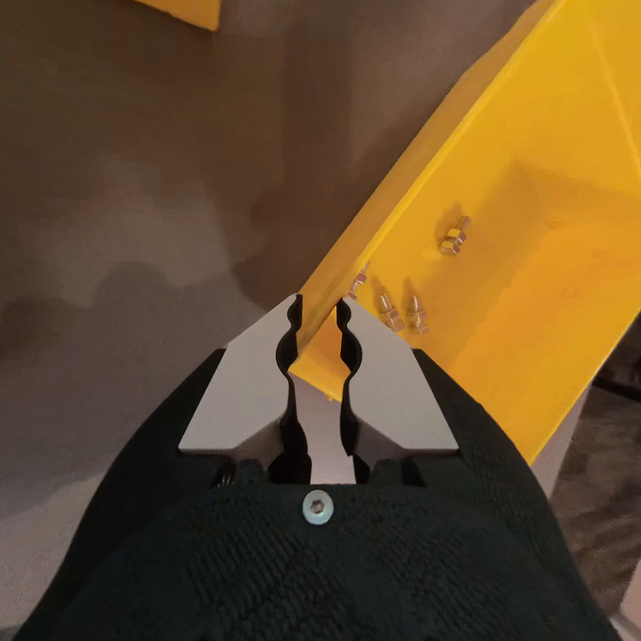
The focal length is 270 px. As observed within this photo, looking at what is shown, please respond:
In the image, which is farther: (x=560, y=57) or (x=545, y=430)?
(x=545, y=430)

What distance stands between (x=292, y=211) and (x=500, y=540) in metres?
0.21

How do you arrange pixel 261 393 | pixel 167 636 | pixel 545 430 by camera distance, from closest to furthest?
pixel 167 636, pixel 261 393, pixel 545 430

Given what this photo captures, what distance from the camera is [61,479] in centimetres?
19.0

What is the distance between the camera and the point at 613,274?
23.0cm

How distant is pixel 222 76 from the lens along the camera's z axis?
0.572 feet

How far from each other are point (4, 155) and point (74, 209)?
38 millimetres

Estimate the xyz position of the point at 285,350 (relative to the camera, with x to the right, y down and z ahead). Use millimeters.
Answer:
(-13, 11, 100)

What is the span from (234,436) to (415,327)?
0.738ft

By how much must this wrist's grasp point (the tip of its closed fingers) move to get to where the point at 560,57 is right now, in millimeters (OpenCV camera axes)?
(154, -155, 19)

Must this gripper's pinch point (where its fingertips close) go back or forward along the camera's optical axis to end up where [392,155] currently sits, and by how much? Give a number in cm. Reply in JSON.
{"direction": "forward", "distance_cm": 6.9}

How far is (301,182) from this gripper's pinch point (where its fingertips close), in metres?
0.10

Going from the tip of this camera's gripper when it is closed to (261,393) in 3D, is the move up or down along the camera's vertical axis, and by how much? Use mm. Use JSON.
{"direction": "down", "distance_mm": 35}

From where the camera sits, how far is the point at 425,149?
149mm

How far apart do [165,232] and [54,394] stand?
0.13 metres

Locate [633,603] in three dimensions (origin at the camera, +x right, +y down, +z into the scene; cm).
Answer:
(292.5, 264.2, 251.1)

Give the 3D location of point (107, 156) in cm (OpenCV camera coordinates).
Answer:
(-12.9, -10.0, 16.4)

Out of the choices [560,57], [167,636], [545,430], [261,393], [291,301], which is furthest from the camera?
[545,430]

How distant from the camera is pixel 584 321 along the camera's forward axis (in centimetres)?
23.0

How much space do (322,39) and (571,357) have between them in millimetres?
310

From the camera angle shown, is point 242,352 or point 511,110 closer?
point 242,352

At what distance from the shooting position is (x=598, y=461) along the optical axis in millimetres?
1813

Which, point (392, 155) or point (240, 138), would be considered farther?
point (392, 155)

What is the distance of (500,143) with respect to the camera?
0.767 feet

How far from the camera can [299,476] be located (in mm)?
249

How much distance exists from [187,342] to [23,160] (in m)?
0.14

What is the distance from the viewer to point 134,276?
0.18 meters
